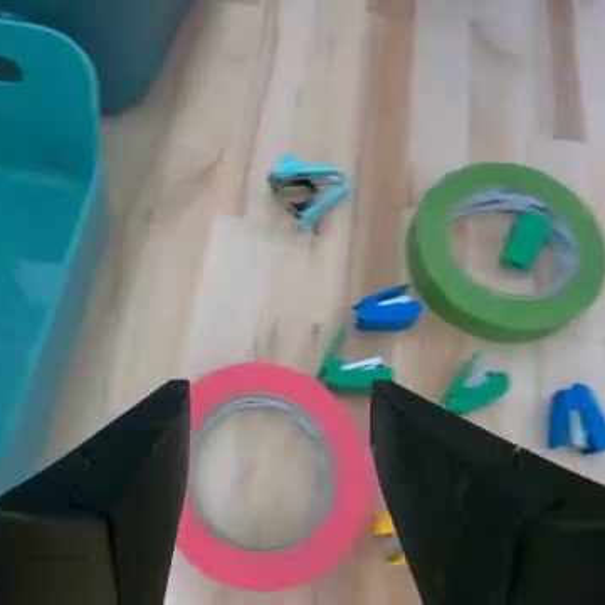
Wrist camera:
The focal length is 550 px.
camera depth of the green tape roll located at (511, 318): 32.3 centimetres.
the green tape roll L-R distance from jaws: 15.5 centimetres right.
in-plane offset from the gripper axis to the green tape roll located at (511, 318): 15.5 centimetres right, then 6.1 centimetres down.
